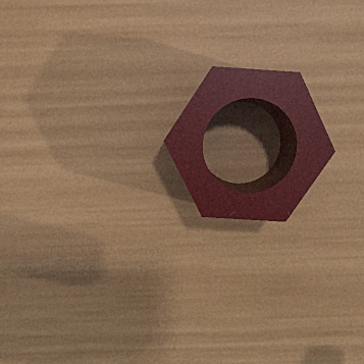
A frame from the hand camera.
Can you tell me whether pixel (305, 315) or the nut located at (291, 158) is closer to the camera?
Options: the nut located at (291, 158) | pixel (305, 315)
the nut located at (291, 158)

Guess how far pixel (361, 105) is from the lens.
Options: 5.6 in | 8.0 in
5.6 in

Is distance camera to pixel (155, 89) smaller than 10 in?
Options: No | Yes
Yes

What is the direct line distance between the nut located at (291, 158) and pixel (224, 10)?
Options: 3.3 in | 1.1 in | 1.9 in | 0.6 in
1.9 in

I'd like the distance from the camera to pixel (86, 219).
Options: 5.7 in | 11.8 in
5.7 in

